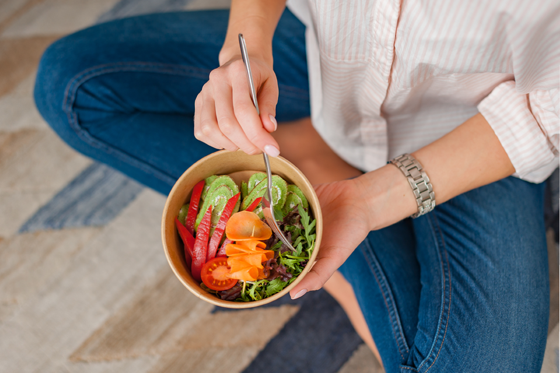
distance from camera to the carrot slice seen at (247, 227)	36.0 cm
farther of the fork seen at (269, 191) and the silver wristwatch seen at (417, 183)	the silver wristwatch
